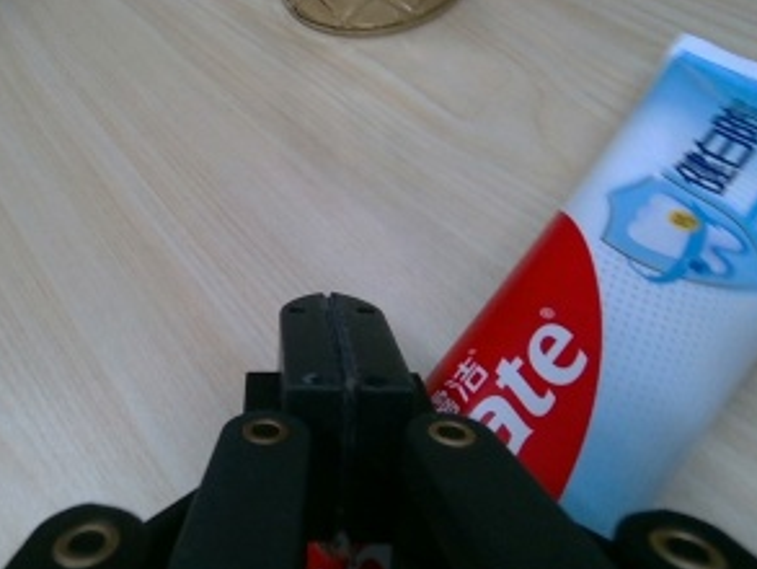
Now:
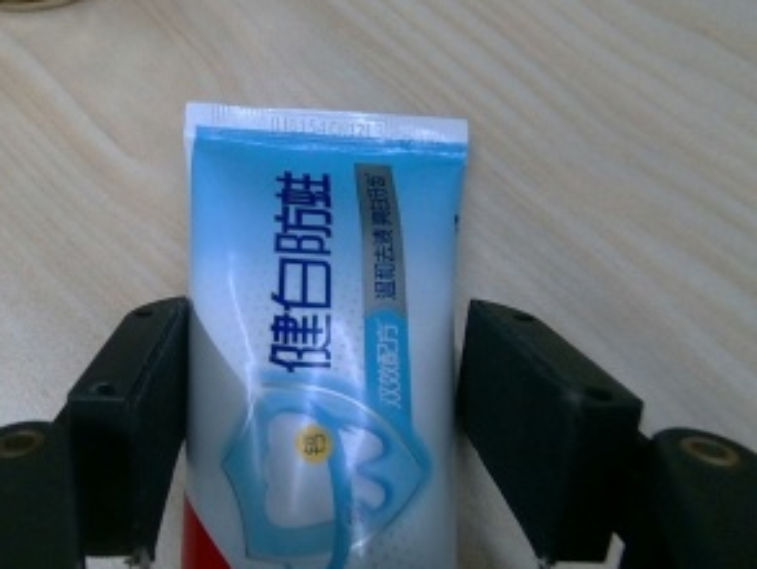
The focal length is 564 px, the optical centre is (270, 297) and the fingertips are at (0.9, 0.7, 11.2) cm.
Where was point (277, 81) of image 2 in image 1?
[575, 70]
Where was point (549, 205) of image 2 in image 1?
out of view
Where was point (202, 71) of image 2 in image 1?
[511, 65]
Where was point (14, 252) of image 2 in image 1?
[375, 179]
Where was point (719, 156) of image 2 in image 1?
out of view
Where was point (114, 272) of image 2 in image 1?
[457, 191]
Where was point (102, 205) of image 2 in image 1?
[441, 149]
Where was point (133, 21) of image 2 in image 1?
[451, 39]
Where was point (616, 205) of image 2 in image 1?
out of view
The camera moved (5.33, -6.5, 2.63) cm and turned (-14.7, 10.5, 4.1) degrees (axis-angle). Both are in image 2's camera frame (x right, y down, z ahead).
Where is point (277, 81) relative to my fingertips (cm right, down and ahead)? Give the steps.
Same point in image 1: (575, 70)
Lens distortion: small
Without the rotation = (575, 70) rotated by (14.7, -10.5, -4.1) degrees = (464, -114)
Shift in y = -114 − 81 = -195 px
Pixels from centre = -114 − 297 = -411 px
Depth = (focal length × move down − pixels from centre × move ahead) / shift = (564 × (-6.5) − (-411) × 2.63) / (-195) = (-3666 − (-1080.93)) / (-195) = -2585.07 / (-195) = 13.3 cm
Right of the camera = (x − centre x) × depth / focal length = (277 − 270) × 13.3 / 564 = 0.2 cm
Down from the camera = (y − centre y) × depth / focal length = (81 − 297) × 13.3 / 564 = -5.1 cm
From the fingertips = (right, down, depth) − fingertips = (0.2, -5.1, 13.3) − (0.9, 0.7, 11.2) = (-0.7, -5.8, 2.1) cm
Would closing now pinch that exact spot? no
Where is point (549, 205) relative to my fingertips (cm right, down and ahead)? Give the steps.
Same point in image 1: out of view, so can't triangulate
Estimated depth ≈ 12.0 cm
Right of the camera = (x − centre x) × depth / focal length = (549 − 270) × 12.0 / 564 = 5.9 cm
Down from the camera = (y − centre y) × depth / focal length = (205 − 297) × 12.0 / 564 = -2.0 cm
From the fingertips = (right, down, depth) − fingertips = (5.9, -2.0, 12.0) − (0.9, 0.7, 11.2) = (5.0, -2.7, 0.8) cm
Would closing now pinch that exact spot? no
